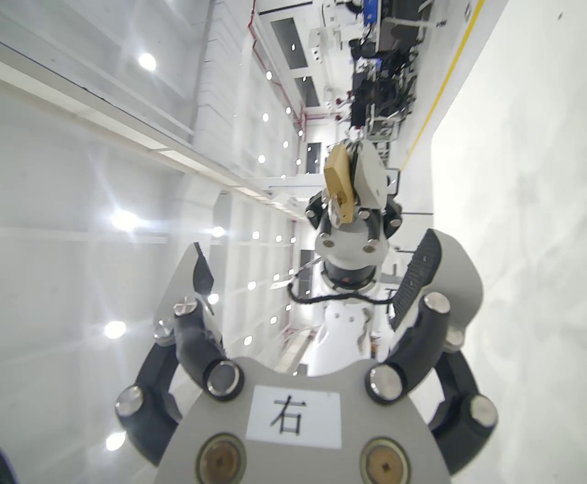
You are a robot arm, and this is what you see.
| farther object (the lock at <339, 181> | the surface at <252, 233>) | The surface at <252, 233> |
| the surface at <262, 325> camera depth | 6.09 metres |
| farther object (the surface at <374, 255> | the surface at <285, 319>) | The surface at <285, 319> |
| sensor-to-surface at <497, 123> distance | 0.28 metres |
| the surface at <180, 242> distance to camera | 3.76 metres |
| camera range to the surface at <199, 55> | 4.01 metres |
